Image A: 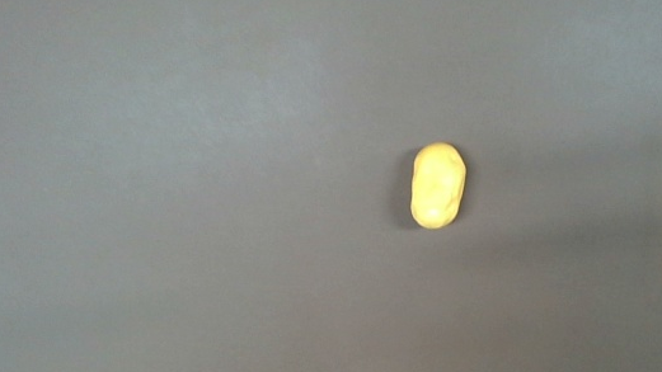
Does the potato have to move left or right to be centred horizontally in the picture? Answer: Left.
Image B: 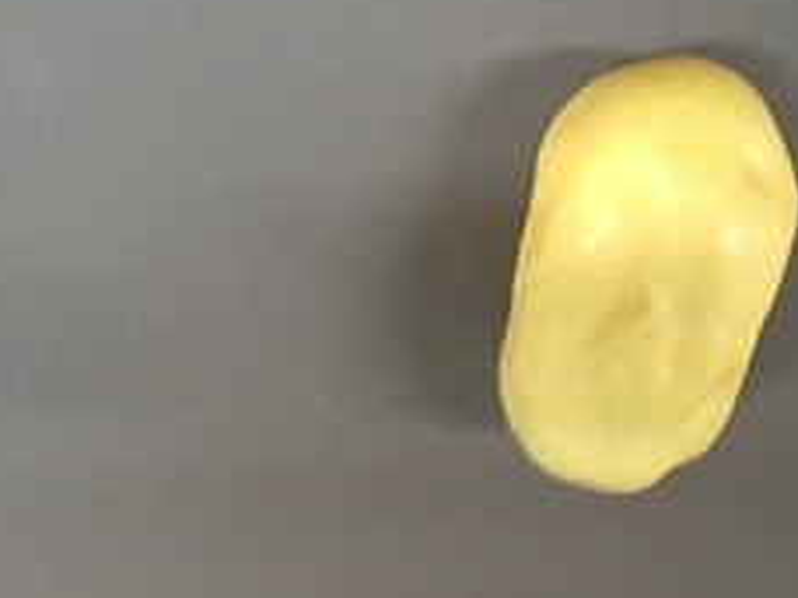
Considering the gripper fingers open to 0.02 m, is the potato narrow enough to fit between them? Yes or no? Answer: No.
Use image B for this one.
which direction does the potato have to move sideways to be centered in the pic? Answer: Left.
